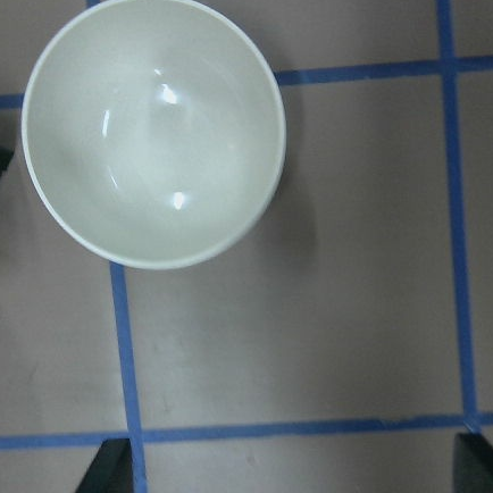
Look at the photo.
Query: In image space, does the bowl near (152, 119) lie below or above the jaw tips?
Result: Above.
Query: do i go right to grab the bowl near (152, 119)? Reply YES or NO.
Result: NO
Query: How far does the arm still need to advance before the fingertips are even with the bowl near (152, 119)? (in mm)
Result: Approx. 226 millimeters.
